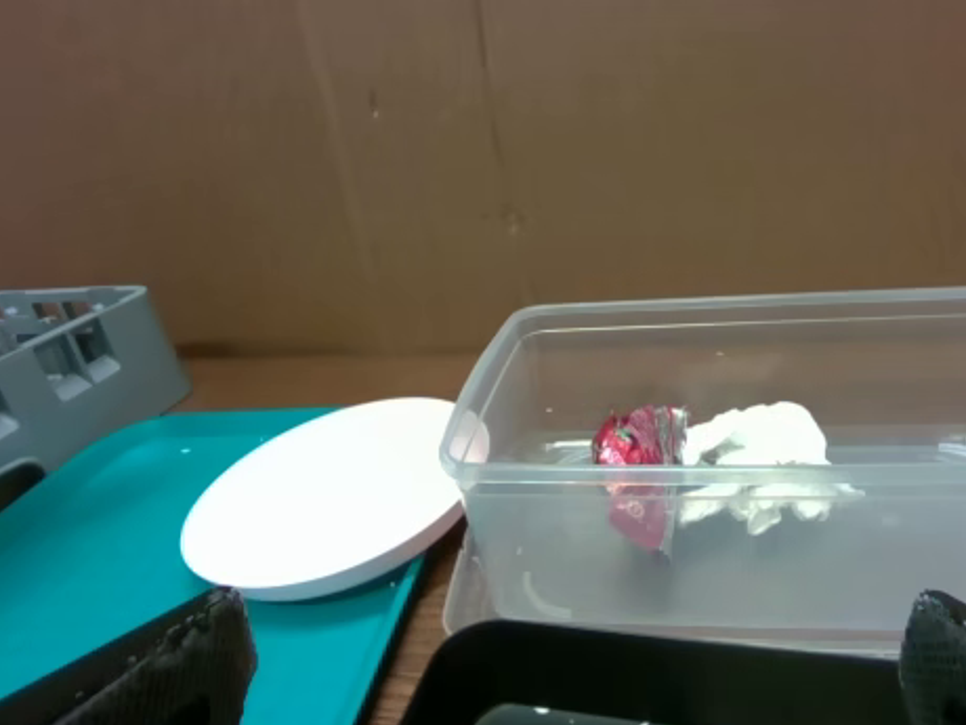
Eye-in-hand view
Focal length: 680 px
Operator: do i go right to grab the teal tray at (68, 570)? Answer yes or no.
Robot: no
Operator: How long is a straight line from the fingertips to the red wrapper at (643, 438)?
Robot: 313 mm
Operator: Would the hand remain short of the teal tray at (68, 570) following a 160 mm forward move along its axis? Answer yes or no.
Robot: yes
